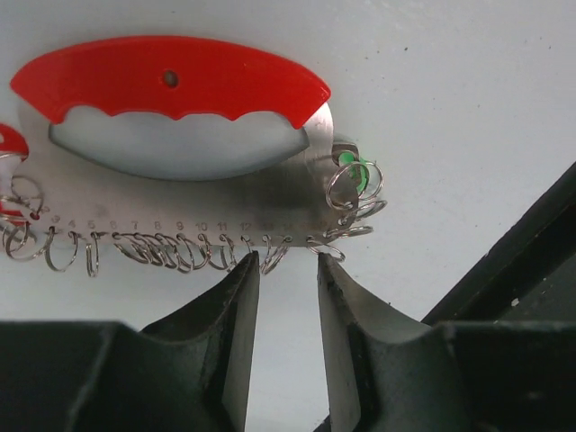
[request] Less than 300 millimeters from the camera: is that where the spot at pixel column 472, row 64 is? Return JSON.
[reply] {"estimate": true}
[request] Less than 400 millimeters from the camera: is that where the spot at pixel column 172, row 252 is? Return JSON.
[reply] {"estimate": true}
[request] Less than 71 millimeters from the camera: is that where the spot at pixel column 476, row 60 is? Return JSON.
[reply] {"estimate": false}
[request] Less than 400 millimeters from the camera: is that where the spot at pixel column 283, row 287 is? Return JSON.
[reply] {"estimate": true}
[request] Less than 300 millimeters from the camera: is that where the spot at pixel column 283, row 149 is? Return JSON.
[reply] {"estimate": true}
[request] Less than 200 millimeters from the camera: is that where the spot at pixel column 485, row 82 is? Return JSON.
[reply] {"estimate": true}
[request] What depth would a depth sensor at the camera report for the spot at pixel column 535, row 27, in mm? Return JSON.
[reply] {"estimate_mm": 128}
[request] What is the Euclidean distance between the spot at pixel column 485, row 82 and the spot at pixel column 472, row 64, in mm? Return JSON.
[reply] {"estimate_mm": 10}
